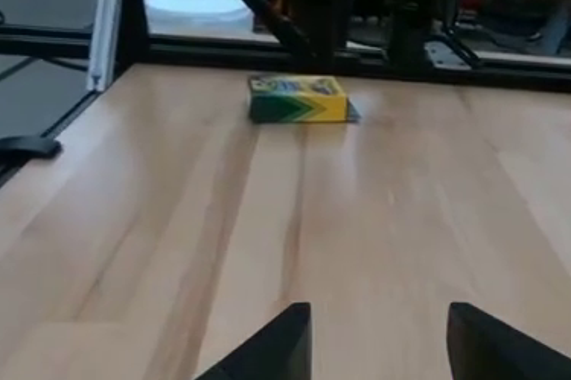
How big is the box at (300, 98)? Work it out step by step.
Real size ≈ 10.0 cm
Endpoints: (250, 98), (347, 98)
Apparent size = 347 - 250 = 97 px
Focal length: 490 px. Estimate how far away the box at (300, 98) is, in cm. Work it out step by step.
Depth = focal length · real size / apparent size = 490 · 10.0 / 97 = 50.5 cm
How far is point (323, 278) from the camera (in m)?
0.32
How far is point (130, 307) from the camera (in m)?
0.28
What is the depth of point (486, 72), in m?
0.65
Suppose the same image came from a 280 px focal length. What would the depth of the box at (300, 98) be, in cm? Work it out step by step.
Depth = focal length · real size / apparent size = 280 · 10.0 / 97 = 28.9 cm
